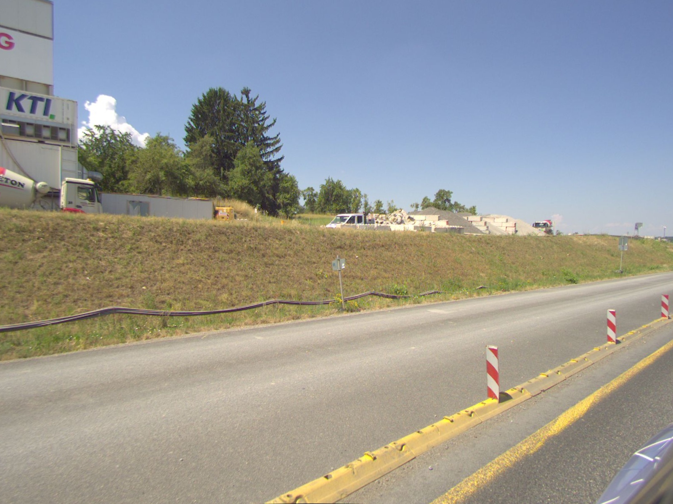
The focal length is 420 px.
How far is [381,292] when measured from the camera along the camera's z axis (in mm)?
13220

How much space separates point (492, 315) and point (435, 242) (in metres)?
13.2

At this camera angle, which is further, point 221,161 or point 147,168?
point 221,161

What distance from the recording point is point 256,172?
63960 millimetres

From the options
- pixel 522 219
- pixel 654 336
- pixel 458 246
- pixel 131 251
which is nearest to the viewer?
pixel 654 336

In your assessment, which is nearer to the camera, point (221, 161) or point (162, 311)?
point (162, 311)

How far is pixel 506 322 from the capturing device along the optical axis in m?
8.89

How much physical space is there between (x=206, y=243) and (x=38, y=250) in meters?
4.65

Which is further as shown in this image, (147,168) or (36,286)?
(147,168)

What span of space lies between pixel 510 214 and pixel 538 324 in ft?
217

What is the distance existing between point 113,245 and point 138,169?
3815 centimetres

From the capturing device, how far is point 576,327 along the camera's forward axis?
837 cm

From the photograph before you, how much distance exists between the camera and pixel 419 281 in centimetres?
1779

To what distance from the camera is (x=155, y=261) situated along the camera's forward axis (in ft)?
38.0

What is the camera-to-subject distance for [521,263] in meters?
26.9

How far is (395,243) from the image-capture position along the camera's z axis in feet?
66.4

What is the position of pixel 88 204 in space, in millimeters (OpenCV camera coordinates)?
(-14307, -2630, 23268)

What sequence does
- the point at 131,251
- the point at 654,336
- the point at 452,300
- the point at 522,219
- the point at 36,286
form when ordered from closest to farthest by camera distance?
the point at 654,336 → the point at 36,286 → the point at 131,251 → the point at 452,300 → the point at 522,219

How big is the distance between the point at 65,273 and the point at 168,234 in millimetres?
3465

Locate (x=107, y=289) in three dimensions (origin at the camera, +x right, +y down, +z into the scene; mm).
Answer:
(-5604, 889, 9896)

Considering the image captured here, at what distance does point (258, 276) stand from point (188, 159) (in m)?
47.6

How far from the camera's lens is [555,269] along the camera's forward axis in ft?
92.6

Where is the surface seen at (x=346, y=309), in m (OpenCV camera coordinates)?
(0.24, 1.41, 10.76)
